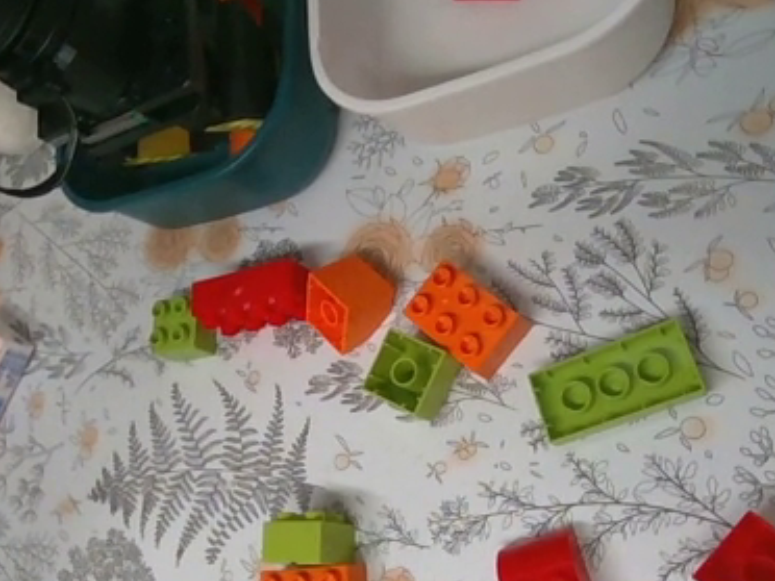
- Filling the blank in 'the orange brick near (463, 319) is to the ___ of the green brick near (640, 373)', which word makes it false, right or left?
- Right.
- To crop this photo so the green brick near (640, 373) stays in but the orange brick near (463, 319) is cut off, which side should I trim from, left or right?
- Left.
